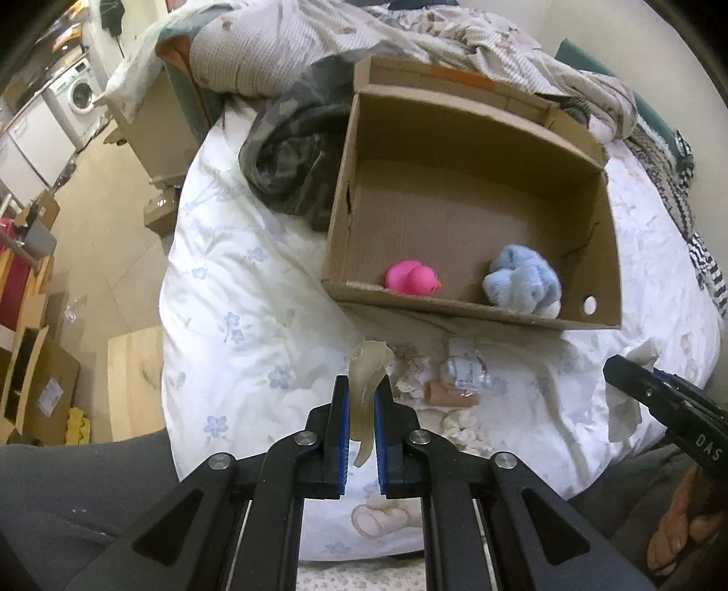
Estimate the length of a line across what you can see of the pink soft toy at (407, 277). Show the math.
Physical size: about 4.9 cm
Endpoints: (386, 275), (438, 280)
Size in the image = sqrt((438 - 386)^2 + (280 - 275)^2) = 52 px
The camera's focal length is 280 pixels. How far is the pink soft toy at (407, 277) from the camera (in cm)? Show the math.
Depth = focal length * physical size / size in the image = 280 * 4.9 / 52 = 26.4 cm
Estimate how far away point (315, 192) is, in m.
0.283
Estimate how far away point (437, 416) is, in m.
0.237
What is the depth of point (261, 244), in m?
0.282
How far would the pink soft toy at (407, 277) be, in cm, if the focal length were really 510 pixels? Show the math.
Depth = focal length * physical size / size in the image = 510 * 4.9 / 52 = 48.1 cm
